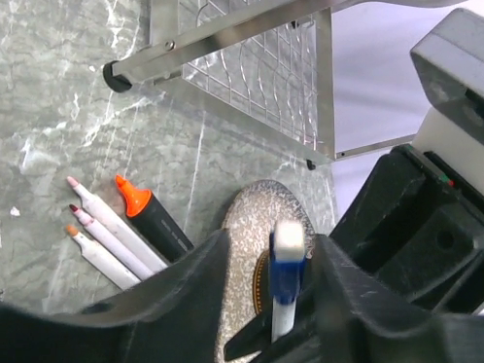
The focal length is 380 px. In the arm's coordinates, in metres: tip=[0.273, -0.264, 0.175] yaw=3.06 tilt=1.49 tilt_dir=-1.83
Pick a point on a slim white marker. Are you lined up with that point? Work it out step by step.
Slim white marker: pixel (94, 204)
Spot straight below the gripper: (21, 282)
Gap right in the image: about 0.023 m
Gap up in the image: about 0.056 m
Image right, in the arm's axes = (cos(yaw), sin(yaw)) = (cos(3.06), sin(3.06)) = (-0.997, 0.082)
Image up, in the arm's axes = (-sin(yaw), cos(yaw)) = (-0.082, -0.997)
Move = gap right * image right + gap up * image up = 0.023 * (-0.997, 0.082) + 0.056 * (-0.082, -0.997) = (-0.028, -0.054) m
Goal = tip + move = (0.273, -0.264) + (-0.028, -0.054) = (0.245, -0.318) m
Length of the move = sqrt((-0.028)^2 + (-0.054)^2) = 0.061 m
Lined up (within 0.02 m)? 0.061 >= 0.02, so no
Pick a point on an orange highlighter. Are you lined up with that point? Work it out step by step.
Orange highlighter: pixel (146, 212)
Spot straight below the gripper: (21, 282)
Gap right in the image: about 0.061 m
Gap up in the image: about 0.066 m
Image right, in the arm's axes = (cos(yaw), sin(yaw)) = (cos(3.06), sin(3.06)) = (-0.997, 0.082)
Image up, in the arm's axes = (-sin(yaw), cos(yaw)) = (-0.082, -0.997)
Move = gap right * image right + gap up * image up = 0.061 * (-0.997, 0.082) + 0.066 * (-0.082, -0.997) = (-0.066, -0.061) m
Goal = tip + move = (0.273, -0.264) + (-0.066, -0.061) = (0.207, -0.325) m
Length of the move = sqrt((-0.066)^2 + (-0.061)^2) = 0.090 m
Lined up (within 0.02 m)? 0.090 >= 0.02, so no
